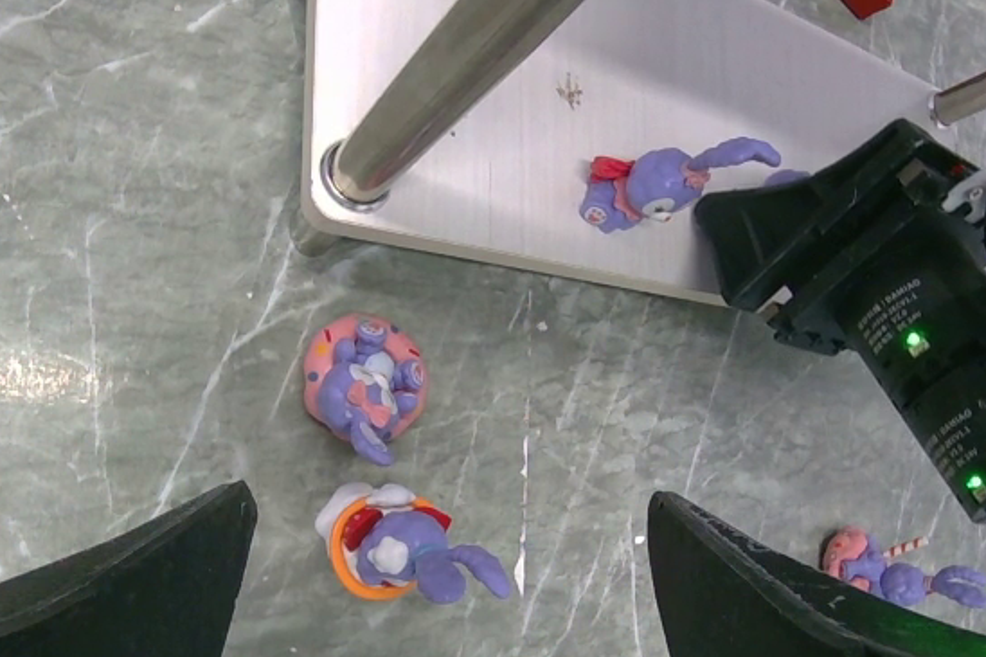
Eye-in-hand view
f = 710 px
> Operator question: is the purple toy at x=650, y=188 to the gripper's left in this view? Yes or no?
No.
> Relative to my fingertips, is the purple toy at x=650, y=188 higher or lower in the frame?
Higher.
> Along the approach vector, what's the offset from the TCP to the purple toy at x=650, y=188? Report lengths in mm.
199 mm.
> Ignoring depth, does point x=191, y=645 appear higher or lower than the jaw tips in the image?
Lower.
